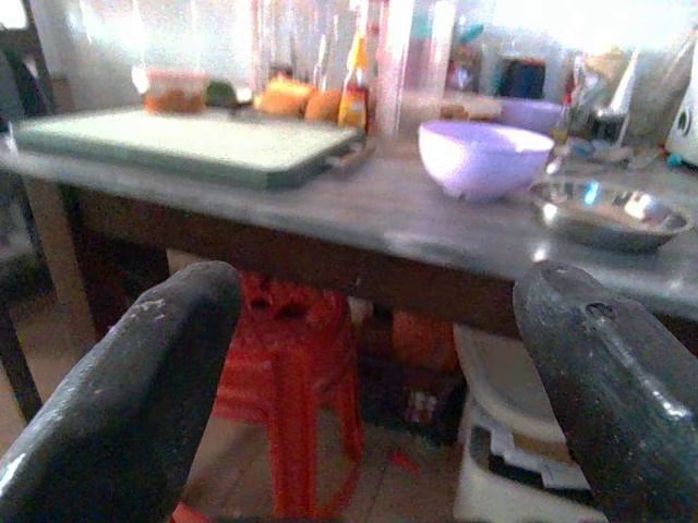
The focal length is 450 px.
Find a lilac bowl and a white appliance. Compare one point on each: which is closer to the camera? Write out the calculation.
Lilac bowl: at (481, 162), depth ≈ 43.5 cm
White appliance: at (682, 141), depth ≈ 66.2 cm
Compare the depths: 43.5 < 66.2
Closer to the camera: lilac bowl
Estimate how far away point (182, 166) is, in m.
0.466
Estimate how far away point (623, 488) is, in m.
0.065
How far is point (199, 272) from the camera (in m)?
0.087
